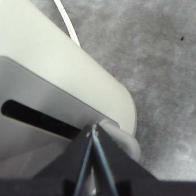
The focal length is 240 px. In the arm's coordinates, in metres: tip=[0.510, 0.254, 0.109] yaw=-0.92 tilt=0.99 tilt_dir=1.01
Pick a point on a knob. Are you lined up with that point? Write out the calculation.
Knob: pixel (125, 142)
Spot straight below the gripper: (144, 172)
Gap right in the image ≈ 0.005 m (as if seen from straight overhead; perspective puts the point's pixel left of the landing spot)
Gap up in the image ≈ 0.007 m
Image right, in the arm's axes = (cos(yaw), sin(yaw)) = (cos(-0.92), sin(-0.92)) = (0.606, -0.796)
Image up, in the arm's axes = (-sin(yaw), cos(yaw)) = (0.796, 0.606)
Move = gap right × image right + gap up × image up = 0.005 × (0.606, -0.796) + 0.007 × (0.796, 0.606) = (0.009, 0.000) m
Target = tip + move = (0.510, 0.254) + (0.009, 0.000) = (0.519, 0.254) m
Distance to move = √(0.009² + 0.000²) = 0.009 m
Lined up (within 0.02 m)? 0.009 < 0.02, so yes
